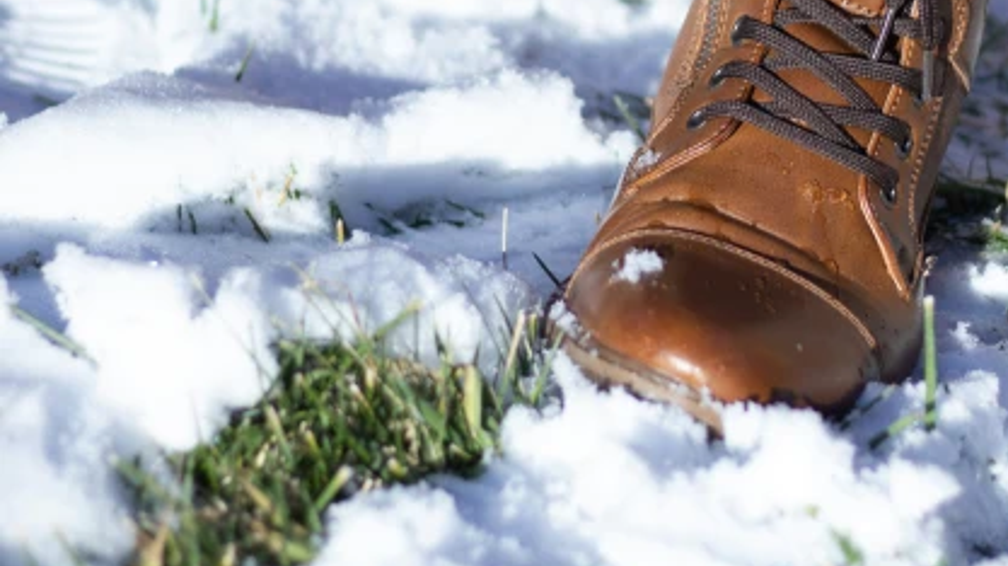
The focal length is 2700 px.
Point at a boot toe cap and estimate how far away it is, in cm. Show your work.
Location: (716, 322)
Edges: (571, 284), (873, 366)
Size in the image = √((873 - 571)² + (366 - 284)²) = 313 px
Real size ≈ 8.9 cm
Distance = focal length · real size / size in the image = 2700 · 8.9 / 313 = 76.8 cm
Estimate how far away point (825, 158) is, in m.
0.810
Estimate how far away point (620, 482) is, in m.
0.725
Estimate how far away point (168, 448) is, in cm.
72.9
